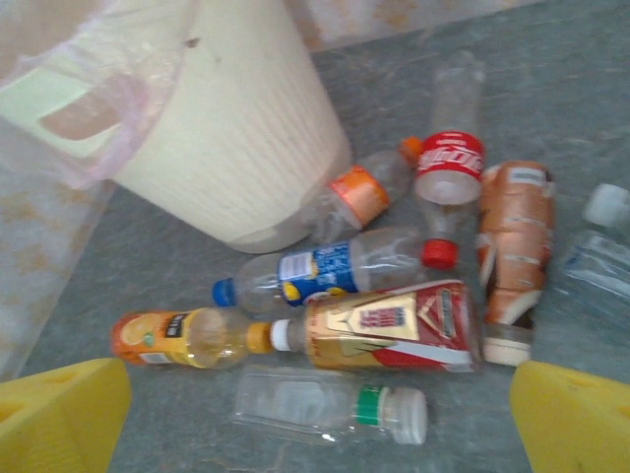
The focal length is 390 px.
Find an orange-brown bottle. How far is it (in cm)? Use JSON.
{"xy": [517, 187], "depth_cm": 31.1}
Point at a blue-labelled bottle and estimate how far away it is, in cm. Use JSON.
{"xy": [379, 260], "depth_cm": 35.2}
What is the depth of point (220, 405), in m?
0.411
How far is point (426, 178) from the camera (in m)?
0.367
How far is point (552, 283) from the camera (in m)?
0.325
